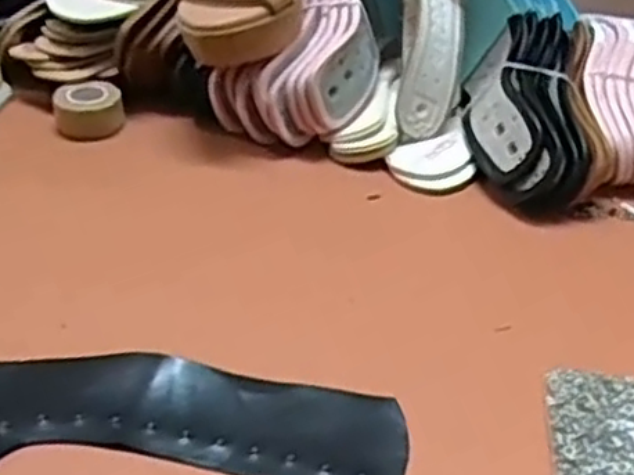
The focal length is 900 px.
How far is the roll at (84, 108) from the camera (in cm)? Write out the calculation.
Edge pixels: (52, 112), (125, 112)
Real size ≈ 5.5 cm
Size in pixels = 125 − 52 = 73 px
Depth = focal length × real size ÷ size in pixels = 900 × 5.5 ÷ 73 = 67.8 cm
